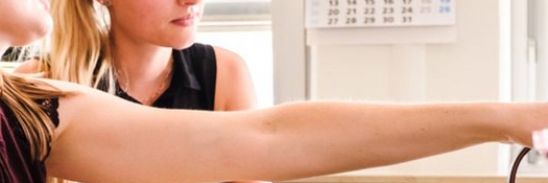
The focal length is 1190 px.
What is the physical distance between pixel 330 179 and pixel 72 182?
3.85 ft

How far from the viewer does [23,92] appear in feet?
4.50

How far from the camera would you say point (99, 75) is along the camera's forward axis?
74.3 inches

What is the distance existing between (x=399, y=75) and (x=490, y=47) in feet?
0.70

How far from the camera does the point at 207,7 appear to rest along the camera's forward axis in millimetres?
3115

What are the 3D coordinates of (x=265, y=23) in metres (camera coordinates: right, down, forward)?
(-0.02, -0.18, 3.09)

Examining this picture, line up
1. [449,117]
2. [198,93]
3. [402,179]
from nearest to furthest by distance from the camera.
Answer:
[449,117]
[198,93]
[402,179]

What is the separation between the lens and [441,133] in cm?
115

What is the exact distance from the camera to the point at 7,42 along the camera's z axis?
1.25 metres

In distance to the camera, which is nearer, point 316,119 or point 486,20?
point 316,119

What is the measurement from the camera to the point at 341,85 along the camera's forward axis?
112 inches

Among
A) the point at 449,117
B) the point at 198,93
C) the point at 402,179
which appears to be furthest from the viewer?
the point at 402,179

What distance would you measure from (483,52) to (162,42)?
1119 millimetres

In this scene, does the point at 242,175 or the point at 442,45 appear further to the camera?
the point at 442,45

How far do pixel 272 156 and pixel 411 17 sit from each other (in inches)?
60.9

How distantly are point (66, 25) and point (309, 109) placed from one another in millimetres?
726

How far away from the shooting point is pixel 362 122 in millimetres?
1228

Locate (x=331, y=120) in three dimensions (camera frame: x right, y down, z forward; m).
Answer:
(0.06, 0.03, 1.26)

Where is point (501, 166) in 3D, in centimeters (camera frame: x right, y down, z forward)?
(52, 17, 284)

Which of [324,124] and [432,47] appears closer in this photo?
[324,124]

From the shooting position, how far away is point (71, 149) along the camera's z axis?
1352 millimetres

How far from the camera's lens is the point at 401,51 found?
9.31 ft

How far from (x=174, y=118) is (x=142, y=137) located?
43 mm
